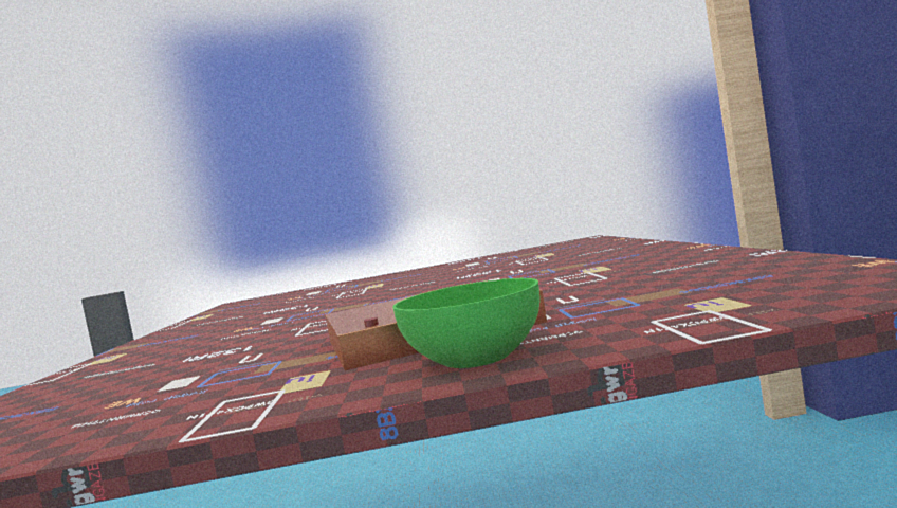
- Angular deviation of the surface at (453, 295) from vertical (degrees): 5
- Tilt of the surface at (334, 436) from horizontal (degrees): 90
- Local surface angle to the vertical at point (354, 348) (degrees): 0
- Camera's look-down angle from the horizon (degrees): 4
